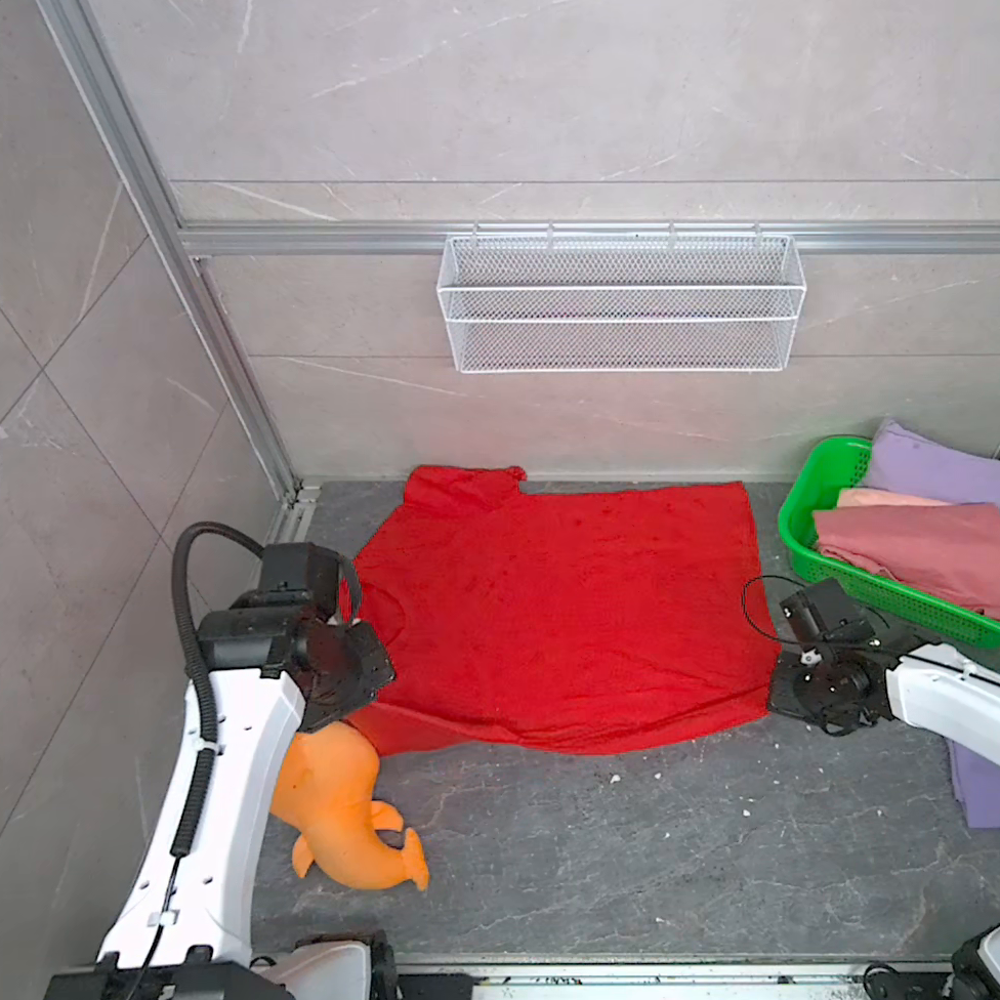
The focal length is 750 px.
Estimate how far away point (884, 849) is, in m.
0.859
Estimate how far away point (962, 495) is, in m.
1.085
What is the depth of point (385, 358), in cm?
108.1
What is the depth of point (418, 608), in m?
1.072
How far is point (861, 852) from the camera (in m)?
0.858
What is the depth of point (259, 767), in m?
0.478
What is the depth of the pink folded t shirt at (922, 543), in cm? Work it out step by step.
Physical size ≈ 14.9 cm
Endpoints: (914, 593), (930, 493)
Apparent size = sqrt((930 - 914)^2 + (593 - 493)^2) = 101 px
Distance from the camera = focal length * physical size / apparent size = 750 * 14.9 / 101 = 110.6 cm
